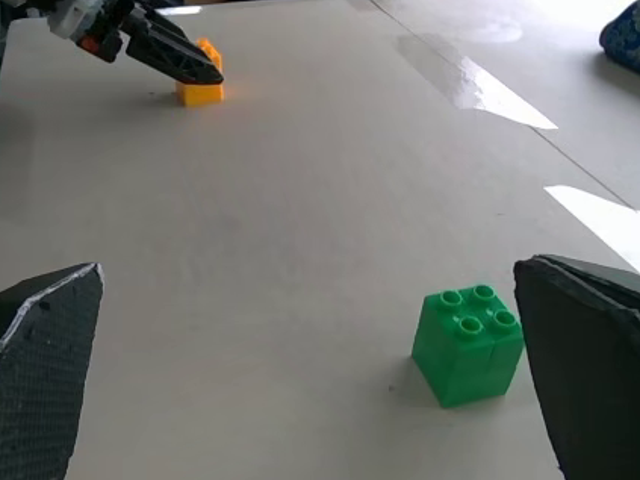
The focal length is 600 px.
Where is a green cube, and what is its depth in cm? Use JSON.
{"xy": [468, 342], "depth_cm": 22.3}
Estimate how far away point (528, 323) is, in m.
0.095
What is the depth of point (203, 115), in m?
0.433
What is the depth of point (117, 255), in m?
0.317
